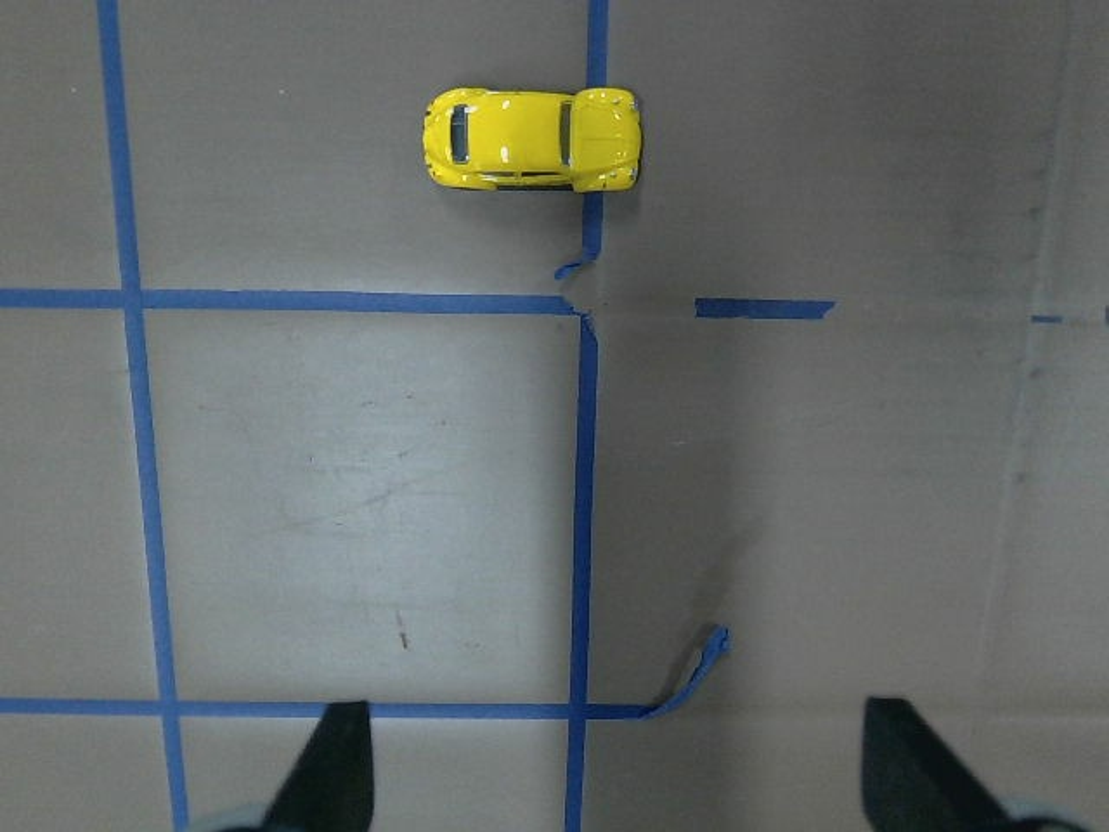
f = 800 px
Query: Please estimate the real-world length of the car located at x=491, y=139, taking its longest visible dimension. Tell me briefly.
Result: Looks like 0.106 meters.
Query: For a 0.094 meters opening, is the car located at x=491, y=139 narrow enough?
Result: Yes.
Query: What's the camera's distance to the car located at x=491, y=139? Tell me briefly.
Result: I'd estimate 0.375 meters.
